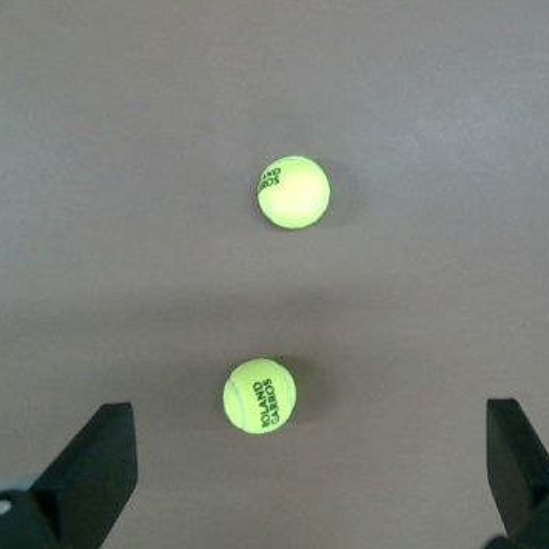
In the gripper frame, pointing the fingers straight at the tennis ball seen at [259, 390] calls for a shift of 6.8 cm left and 16.2 cm down.
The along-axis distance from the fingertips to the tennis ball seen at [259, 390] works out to 36.1 cm.
